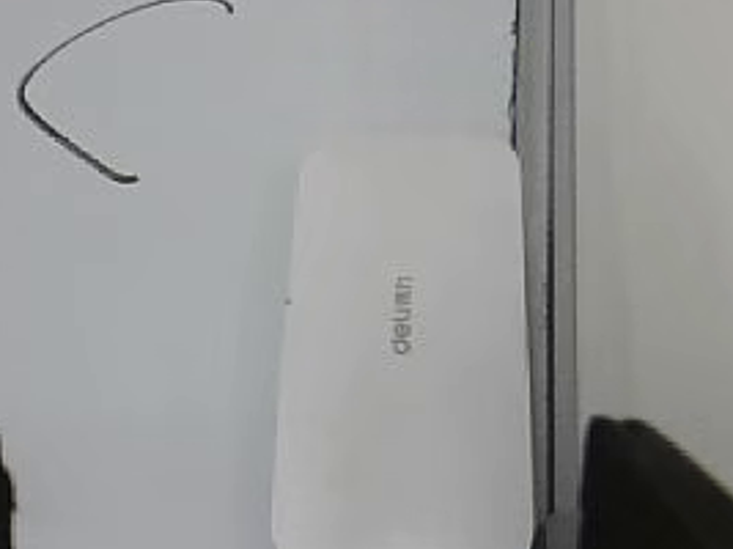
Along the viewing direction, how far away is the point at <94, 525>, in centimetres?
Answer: Approximately 35.1 centimetres
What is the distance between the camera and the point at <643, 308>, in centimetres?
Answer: Approximately 38.4 centimetres
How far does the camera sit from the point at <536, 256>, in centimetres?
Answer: Approximately 38.4 centimetres
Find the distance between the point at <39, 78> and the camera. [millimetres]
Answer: Approximately 439 millimetres
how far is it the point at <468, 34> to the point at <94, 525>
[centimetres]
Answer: Approximately 19.4 centimetres
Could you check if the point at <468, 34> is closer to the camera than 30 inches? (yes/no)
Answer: Yes
